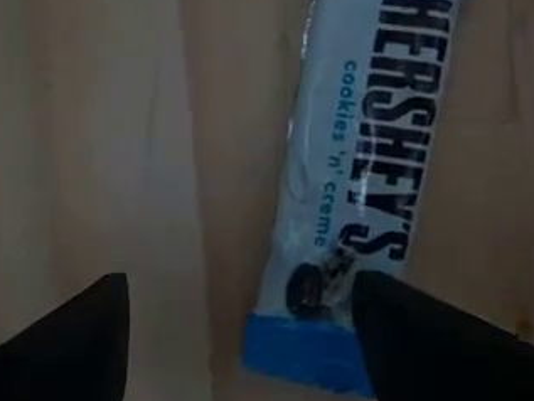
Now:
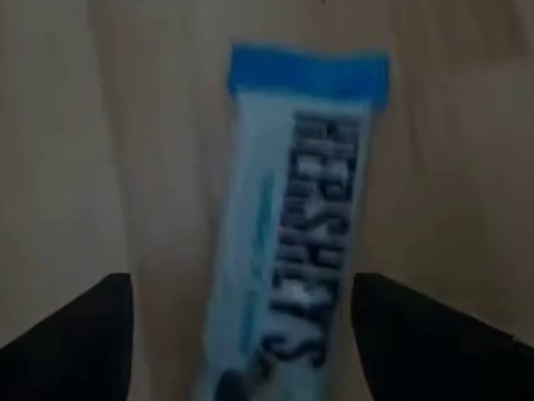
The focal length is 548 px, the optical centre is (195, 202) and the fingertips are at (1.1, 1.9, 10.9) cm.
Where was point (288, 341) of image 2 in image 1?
[368, 233]
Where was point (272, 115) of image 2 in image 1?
out of view
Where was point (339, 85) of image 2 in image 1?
out of view
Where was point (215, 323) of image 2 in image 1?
[288, 215]
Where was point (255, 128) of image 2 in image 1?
[338, 8]
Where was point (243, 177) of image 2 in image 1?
[323, 61]
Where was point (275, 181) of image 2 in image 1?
[358, 67]
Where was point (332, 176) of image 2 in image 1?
[420, 64]
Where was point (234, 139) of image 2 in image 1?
[315, 19]
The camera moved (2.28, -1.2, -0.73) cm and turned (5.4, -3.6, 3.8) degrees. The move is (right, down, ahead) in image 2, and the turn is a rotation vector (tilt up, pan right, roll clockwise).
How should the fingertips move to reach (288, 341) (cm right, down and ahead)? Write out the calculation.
In image 1: (368, 233)
Lens distortion: small
Without the rotation = (368, 233) rotated by (-5.4, 3.6, -3.8) degrees = (412, 273)
Shift in x = 412 - 288 = 124 px
Pixels from centre = 412 - 195 = 217 px
Depth = (focal length * move right - pixels from centre * move ahead) / shift = (548 * 2.28 - 217 * (-0.73)) / 124 = (1249.44 - (-158.41)) / 124 = 1407.85 / 124 = 11.4 cm
Right of the camera = (x - centre x) * depth / focal length = (288 - 195) * 11.4 / 548 = 1.9 cm
Down from the camera = (y - centre y) * depth / focal length = (341 - 202) * 11.4 / 548 = 2.9 cm
From the fingertips = (right, down, depth) - fingertips = (1.9, 2.9, 11.4) - (1.1, 1.9, 10.9) = (0.8, 1.0, 0.5) cm
Between the fingers? maybe
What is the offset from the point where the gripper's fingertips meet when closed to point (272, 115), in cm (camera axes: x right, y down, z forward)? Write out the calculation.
In image 1: out of view, so can't triangulate
Depth by eye ≈ 11.7 cm
Right of the camera = (x - centre x) * depth / focal length = (272 - 195) * 11.7 / 548 = 1.6 cm
Down from the camera = (y - centre y) * depth / focal length = (115 - 202) * 11.7 / 548 = -1.9 cm
From the fingertips = (right, down, depth) - fingertips = (1.6, -1.9, 11.7) - (1.1, 1.9, 10.9) = (0.5, -3.8, 0.8) cm
Between the fingers? no
